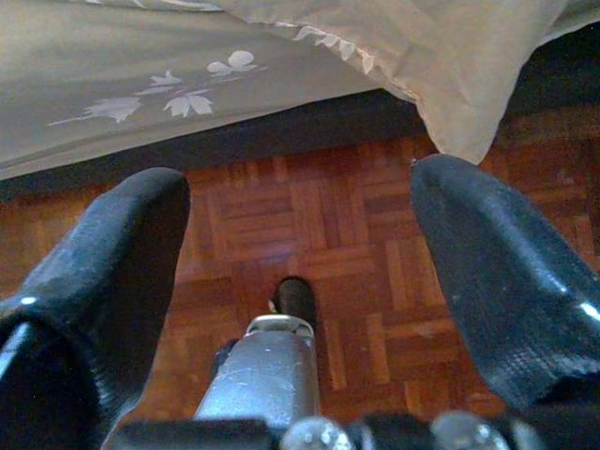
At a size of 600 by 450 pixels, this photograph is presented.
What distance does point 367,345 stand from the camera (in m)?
0.68

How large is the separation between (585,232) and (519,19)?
0.64 metres

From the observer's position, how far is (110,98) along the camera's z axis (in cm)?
31.7

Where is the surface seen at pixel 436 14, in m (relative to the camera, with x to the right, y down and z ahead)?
(0.077, -0.116, 0.212)

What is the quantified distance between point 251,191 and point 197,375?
353mm

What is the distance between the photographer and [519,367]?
61mm

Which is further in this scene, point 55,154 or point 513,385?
point 55,154

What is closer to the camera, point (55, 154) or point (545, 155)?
point (55, 154)

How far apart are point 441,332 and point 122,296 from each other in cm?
70.3

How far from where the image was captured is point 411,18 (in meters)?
0.22

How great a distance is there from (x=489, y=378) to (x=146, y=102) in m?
0.35

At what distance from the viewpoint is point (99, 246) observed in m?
0.06

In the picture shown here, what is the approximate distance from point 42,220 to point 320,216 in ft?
1.64

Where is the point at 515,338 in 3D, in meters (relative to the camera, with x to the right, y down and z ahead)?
(0.035, 0.019, 0.061)

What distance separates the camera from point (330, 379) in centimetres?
68.7

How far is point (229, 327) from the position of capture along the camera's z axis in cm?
69.1

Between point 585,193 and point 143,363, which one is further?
point 585,193

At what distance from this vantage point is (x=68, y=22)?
250 millimetres

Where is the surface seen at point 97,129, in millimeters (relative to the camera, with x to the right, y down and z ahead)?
(-199, -89, 369)

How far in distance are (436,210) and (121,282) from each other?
0.07 meters

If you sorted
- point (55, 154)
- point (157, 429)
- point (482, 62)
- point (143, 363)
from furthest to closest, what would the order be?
point (55, 154) → point (482, 62) → point (143, 363) → point (157, 429)

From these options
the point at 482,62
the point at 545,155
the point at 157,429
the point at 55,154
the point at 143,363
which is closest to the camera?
the point at 157,429

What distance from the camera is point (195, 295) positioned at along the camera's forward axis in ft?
2.27
